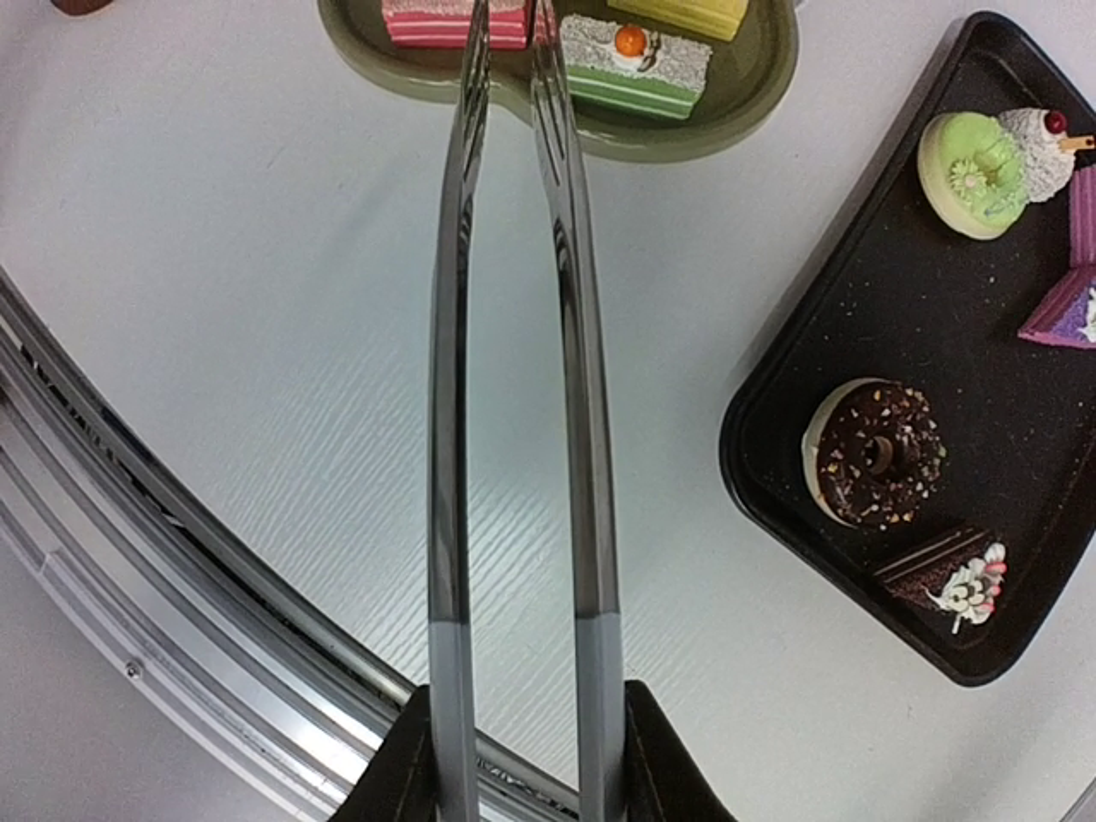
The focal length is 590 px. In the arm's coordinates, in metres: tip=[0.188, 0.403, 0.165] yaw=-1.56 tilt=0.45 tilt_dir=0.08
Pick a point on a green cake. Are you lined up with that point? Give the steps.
Green cake: at (625, 67)
Spot straight below the gripper: (544, 522)
Error right in the image ≈ 0.038 m
Error up in the image ≈ 0.193 m
Image right, in the arm's axes = (cos(yaw), sin(yaw)) = (cos(-1.56), sin(-1.56)) = (0.011, -1.000)
Image up, in the arm's axes = (-sin(yaw), cos(yaw)) = (1.000, 0.011)
Move = error right · image right + error up · image up = 0.038 · (0.011, -1.000) + 0.193 · (1.000, 0.011) = (0.193, -0.036) m
Target = tip + move = (0.188, 0.403) + (0.193, -0.036) = (0.381, 0.367) m
Length of the move = √(0.193² + (-0.036)²) = 0.196 m
Lined up (within 0.02 m)? 0.196 ≥ 0.02, so no
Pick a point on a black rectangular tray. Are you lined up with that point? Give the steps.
Black rectangular tray: at (915, 303)
Spot straight below the gripper: (544, 522)
Error right in the image ≈ 0.189 m
Error up in the image ≈ 0.101 m
Image right, in the arm's axes = (cos(yaw), sin(yaw)) = (cos(-1.56), sin(-1.56)) = (0.011, -1.000)
Image up, in the arm's axes = (-sin(yaw), cos(yaw)) = (1.000, 0.011)
Move = error right · image right + error up · image up = 0.189 · (0.011, -1.000) + 0.101 · (1.000, 0.011) = (0.103, -0.188) m
Target = tip + move = (0.188, 0.403) + (0.103, -0.188) = (0.291, 0.215) m
Length of the move = √(0.103² + (-0.188)²) = 0.214 m
Lined up (within 0.02 m)? 0.214 ≥ 0.02, so no
